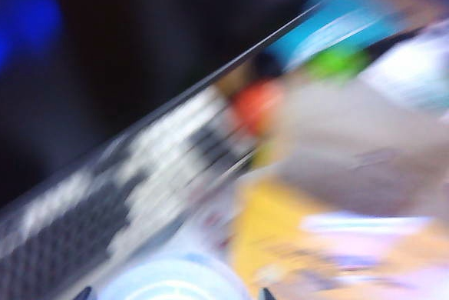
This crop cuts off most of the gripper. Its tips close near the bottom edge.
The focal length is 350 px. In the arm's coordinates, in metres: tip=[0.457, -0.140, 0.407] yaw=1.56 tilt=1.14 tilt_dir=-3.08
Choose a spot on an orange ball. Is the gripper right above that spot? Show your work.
Orange ball: at (253, 105)
Where the gripper would land: (176, 294)
Error right in the picture: about 0.030 m
Error up in the picture: about 0.312 m
Picture right, in the arm's axes = (cos(yaw), sin(yaw)) = (cos(1.56), sin(1.56)) = (0.011, 1.000)
Picture up, in the arm's axes = (-sin(yaw), cos(yaw)) = (-1.000, 0.011)
Move = error right * picture right + error up * picture up = 0.030 * (0.011, 1.000) + 0.312 * (-1.000, 0.011) = (-0.312, 0.033) m
Target = tip + move = (0.457, -0.140) + (-0.312, 0.033) = (0.145, -0.107) m
Distance to move = sqrt((-0.312)^2 + 0.033^2) = 0.314 m
Lined up (within 0.02 m)? 0.314 >= 0.02, so no
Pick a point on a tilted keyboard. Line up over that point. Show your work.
Tilted keyboard: at (111, 215)
Where the gripper would land: (176, 294)
Error right in the picture: about -0.170 m
Error up in the picture: about 0.182 m
Picture right, in the arm's axes = (cos(yaw), sin(yaw)) = (cos(1.56), sin(1.56)) = (0.011, 1.000)
Picture up, in the arm's axes = (-sin(yaw), cos(yaw)) = (-1.000, 0.011)
Move = error right * picture right + error up * picture up = -0.170 * (0.011, 1.000) + 0.182 * (-1.000, 0.011) = (-0.184, -0.168) m
Target = tip + move = (0.457, -0.140) + (-0.184, -0.168) = (0.273, -0.308) m
Distance to move = sqrt((-0.184)^2 + (-0.168)^2) = 0.249 m
Lined up before the move (within 0.02 m)? 0.249 >= 0.02, so no
